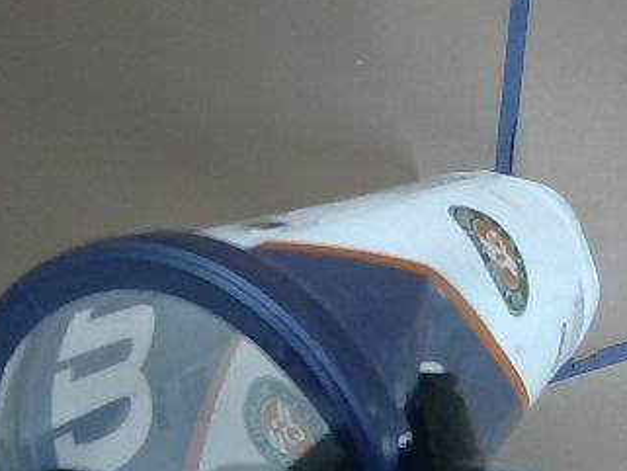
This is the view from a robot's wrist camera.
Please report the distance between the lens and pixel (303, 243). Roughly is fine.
That's 6 inches.
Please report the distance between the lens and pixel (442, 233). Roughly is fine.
That's 8 inches.
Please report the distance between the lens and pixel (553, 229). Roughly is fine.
That's 10 inches.
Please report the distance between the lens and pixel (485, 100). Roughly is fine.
That's 13 inches.
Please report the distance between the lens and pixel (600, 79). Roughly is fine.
That's 15 inches.
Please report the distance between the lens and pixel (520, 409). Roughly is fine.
That's 8 inches.
